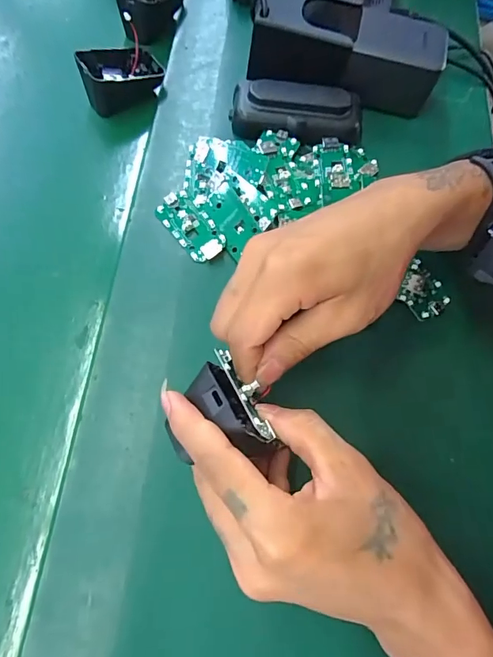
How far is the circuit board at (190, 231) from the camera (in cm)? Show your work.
Endpoints: (165, 197), (216, 257)
True size ≈ 6.0 cm
Apparent size = √((216 - 165)² + (257 - 197)²) = 79 px
Focal length ≈ 430 px
Distance from the camera = focal length · true size / apparent size = 430 · 6.0 / 79 = 32.7 cm
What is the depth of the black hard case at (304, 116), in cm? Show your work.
Endpoints: (232, 108), (361, 117)
True size ≈ 10.8 cm
Apparent size = √((361 - 232)² + (117 - 108)²) = 129 px
Distance from the camera = focal length · true size / apparent size = 430 · 10.8 / 129 = 36.0 cm
